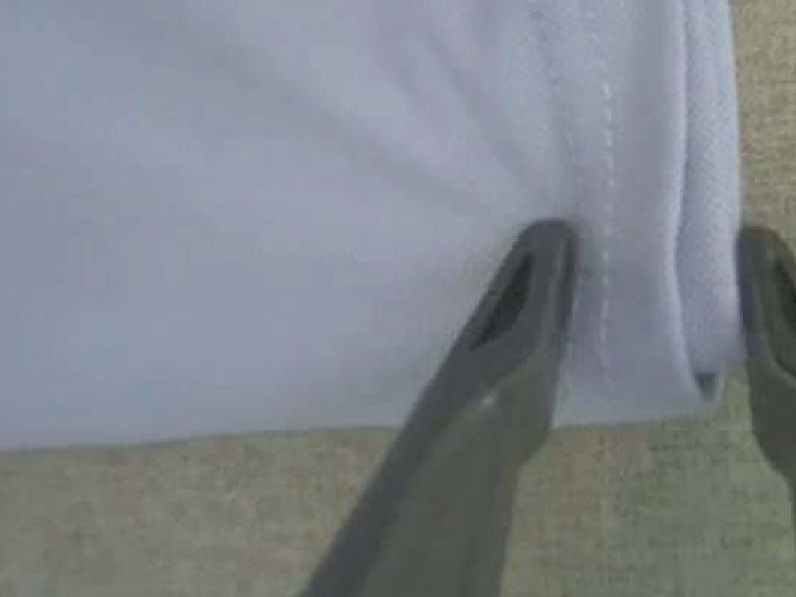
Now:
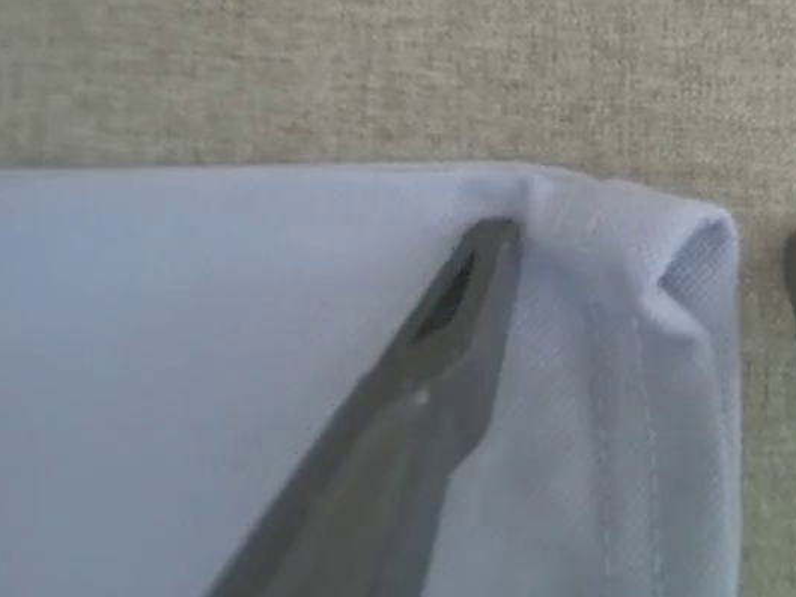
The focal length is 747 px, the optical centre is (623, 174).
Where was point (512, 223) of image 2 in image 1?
moved
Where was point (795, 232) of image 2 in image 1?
moved
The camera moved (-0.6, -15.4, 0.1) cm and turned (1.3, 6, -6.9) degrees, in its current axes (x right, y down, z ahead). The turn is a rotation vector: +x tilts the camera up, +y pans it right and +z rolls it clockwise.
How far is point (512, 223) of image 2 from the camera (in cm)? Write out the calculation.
In image 1: it moved, so can't triangulate
Depth by eye ≈ 10.0 cm
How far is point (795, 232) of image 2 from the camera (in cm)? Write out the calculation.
In image 1: it moved, so can't triangulate
Depth by eye ≈ 9.8 cm
